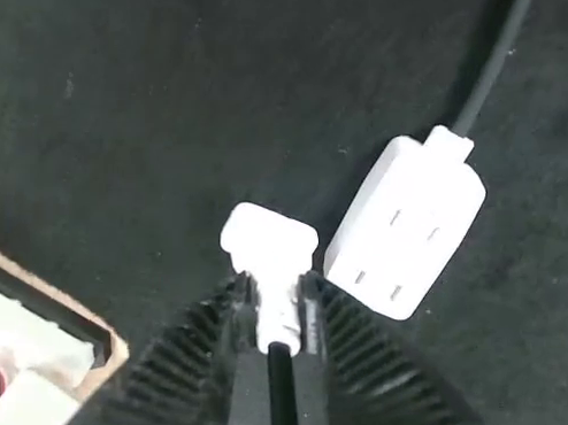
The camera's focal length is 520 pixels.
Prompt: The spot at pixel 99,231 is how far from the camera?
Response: around 18.1cm

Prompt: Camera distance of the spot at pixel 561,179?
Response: around 15.3cm

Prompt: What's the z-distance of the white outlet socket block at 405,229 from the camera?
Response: around 15.0cm

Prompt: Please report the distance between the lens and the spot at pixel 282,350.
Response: around 12.0cm

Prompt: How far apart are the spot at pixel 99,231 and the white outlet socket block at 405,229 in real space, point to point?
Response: around 10.3cm

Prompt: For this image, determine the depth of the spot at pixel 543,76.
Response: around 14.0cm

